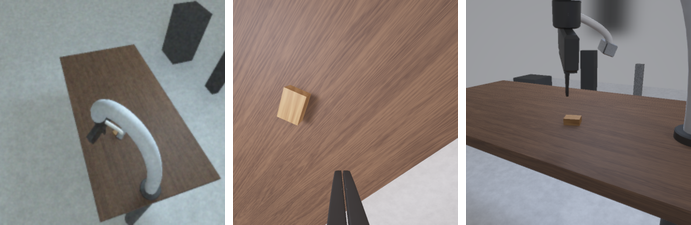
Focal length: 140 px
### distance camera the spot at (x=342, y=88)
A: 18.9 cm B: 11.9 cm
A

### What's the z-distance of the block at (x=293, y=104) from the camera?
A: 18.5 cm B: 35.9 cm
A

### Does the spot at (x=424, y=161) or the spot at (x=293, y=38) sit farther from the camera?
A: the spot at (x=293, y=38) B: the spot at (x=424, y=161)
B

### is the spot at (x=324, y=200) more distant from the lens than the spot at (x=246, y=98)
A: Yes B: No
A

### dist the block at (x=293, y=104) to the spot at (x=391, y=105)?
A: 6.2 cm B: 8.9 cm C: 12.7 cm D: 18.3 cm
C

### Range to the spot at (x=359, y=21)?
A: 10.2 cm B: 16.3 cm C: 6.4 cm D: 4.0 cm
B

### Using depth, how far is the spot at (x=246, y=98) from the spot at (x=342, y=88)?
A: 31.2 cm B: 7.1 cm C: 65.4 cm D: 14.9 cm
D

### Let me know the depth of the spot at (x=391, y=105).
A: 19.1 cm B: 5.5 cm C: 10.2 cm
A

